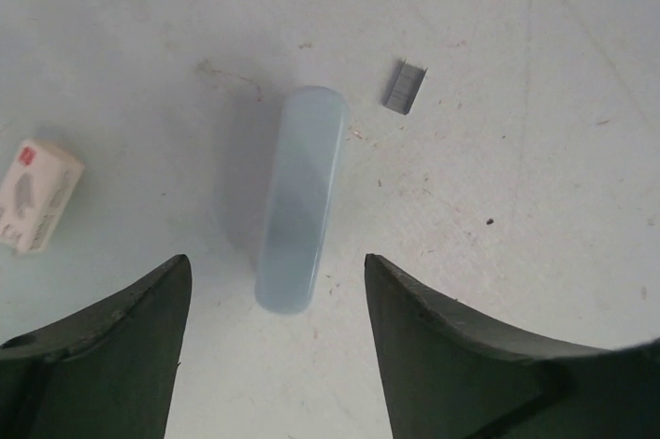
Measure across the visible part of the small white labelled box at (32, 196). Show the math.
Physical size ≈ 3.3 cm
Endpoints: (2, 181), (62, 211)
Size in pixels = √((62 - 2)² + (211 - 181)²) = 67 px
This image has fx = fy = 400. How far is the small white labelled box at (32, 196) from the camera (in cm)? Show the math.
Distance from the camera = focal length × physical size / size in pixels = 400 × 3.3 / 67 = 19.7 cm
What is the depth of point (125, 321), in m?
0.09
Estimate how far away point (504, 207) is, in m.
0.22
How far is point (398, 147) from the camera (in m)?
0.22
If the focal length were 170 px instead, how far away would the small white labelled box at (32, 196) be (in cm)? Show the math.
Distance from the camera = focal length × physical size / size in pixels = 170 × 3.3 / 67 = 8.4 cm
